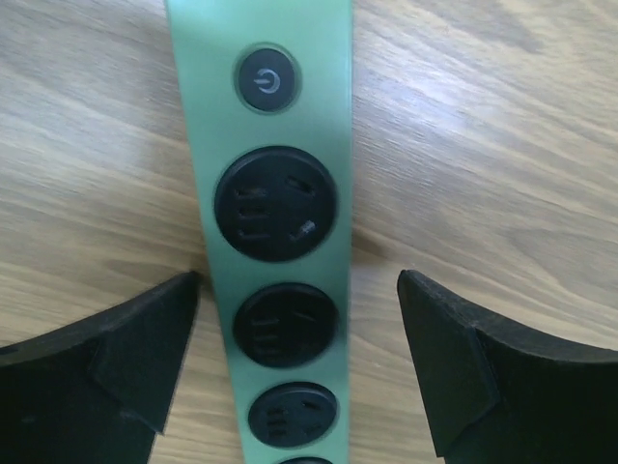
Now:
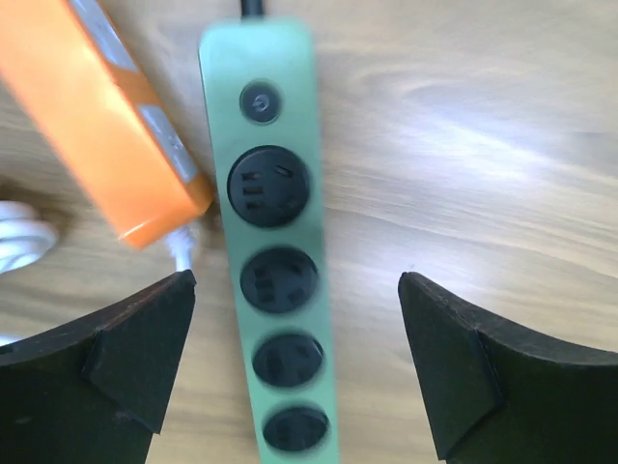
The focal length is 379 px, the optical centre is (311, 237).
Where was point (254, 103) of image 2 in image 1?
moved
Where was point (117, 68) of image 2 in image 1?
out of view
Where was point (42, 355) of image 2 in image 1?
on the gripper
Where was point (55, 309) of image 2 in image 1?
out of view
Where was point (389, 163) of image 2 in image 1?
out of view
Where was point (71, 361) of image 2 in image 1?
on the gripper
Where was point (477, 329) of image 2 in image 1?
on the gripper
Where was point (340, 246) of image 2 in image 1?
out of view
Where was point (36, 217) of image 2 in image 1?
out of view
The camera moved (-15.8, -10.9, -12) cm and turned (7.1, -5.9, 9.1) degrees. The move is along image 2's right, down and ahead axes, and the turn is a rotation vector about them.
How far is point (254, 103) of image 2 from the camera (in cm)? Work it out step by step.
Match in image 1: it moved, so can't triangulate
Depth ≈ 16.6 cm
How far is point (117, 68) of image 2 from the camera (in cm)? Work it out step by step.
Match in image 1: out of view, so can't triangulate
Depth ≈ 15.0 cm
